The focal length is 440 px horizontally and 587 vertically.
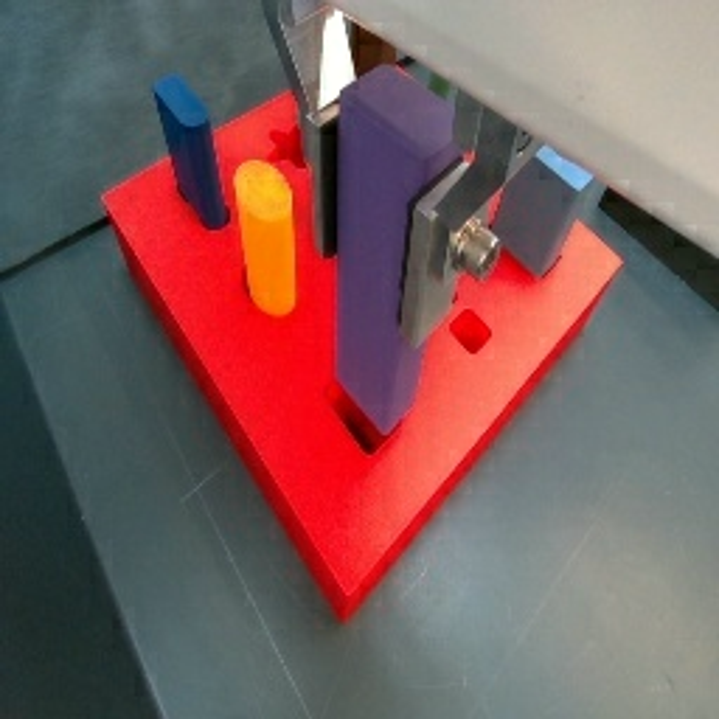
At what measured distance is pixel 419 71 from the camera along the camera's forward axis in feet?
1.46

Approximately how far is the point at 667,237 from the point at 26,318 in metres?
0.46

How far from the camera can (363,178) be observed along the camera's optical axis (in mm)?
128

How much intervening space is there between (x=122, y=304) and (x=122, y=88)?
0.401 ft

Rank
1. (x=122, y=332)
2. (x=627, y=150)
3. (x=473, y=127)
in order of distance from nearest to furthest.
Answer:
(x=627, y=150)
(x=473, y=127)
(x=122, y=332)

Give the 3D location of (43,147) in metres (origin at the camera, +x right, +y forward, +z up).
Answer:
(-0.209, 0.296, 0.110)

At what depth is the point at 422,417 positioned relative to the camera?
0.708 ft

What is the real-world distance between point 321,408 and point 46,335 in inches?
7.67

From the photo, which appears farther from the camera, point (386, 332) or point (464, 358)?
point (464, 358)

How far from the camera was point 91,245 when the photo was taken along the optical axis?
0.31 metres

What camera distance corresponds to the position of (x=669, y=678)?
219mm

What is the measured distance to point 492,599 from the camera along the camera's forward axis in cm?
23.0

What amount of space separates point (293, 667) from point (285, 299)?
0.447 ft

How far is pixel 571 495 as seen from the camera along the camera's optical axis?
0.26 metres

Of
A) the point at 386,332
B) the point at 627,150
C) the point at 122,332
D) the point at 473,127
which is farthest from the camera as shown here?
the point at 122,332

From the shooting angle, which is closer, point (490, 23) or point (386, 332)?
point (490, 23)

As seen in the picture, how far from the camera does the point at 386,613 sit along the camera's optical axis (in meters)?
0.22

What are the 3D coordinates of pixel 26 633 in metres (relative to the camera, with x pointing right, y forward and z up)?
(-0.118, 0.159, -0.074)

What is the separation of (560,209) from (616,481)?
5.09 inches

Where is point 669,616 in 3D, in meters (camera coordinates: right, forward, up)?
(0.170, 0.232, -0.101)

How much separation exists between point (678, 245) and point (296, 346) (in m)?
0.30

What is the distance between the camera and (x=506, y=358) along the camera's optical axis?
23.4cm

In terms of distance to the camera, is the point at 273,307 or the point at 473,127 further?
the point at 273,307
